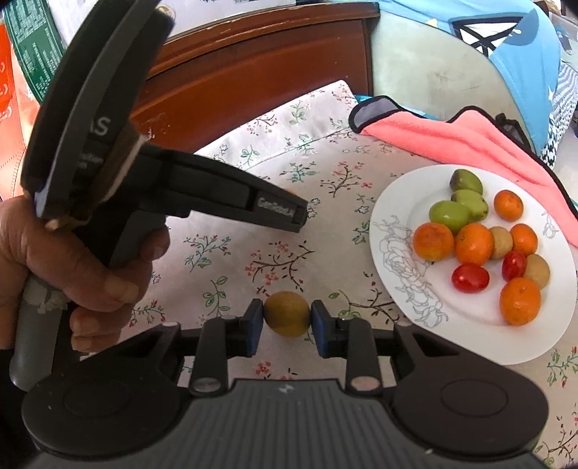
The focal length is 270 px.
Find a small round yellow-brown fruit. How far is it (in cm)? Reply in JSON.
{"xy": [287, 313], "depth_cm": 12.6}
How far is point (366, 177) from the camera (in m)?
0.263
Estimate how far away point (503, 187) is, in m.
0.205
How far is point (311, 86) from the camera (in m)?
0.353
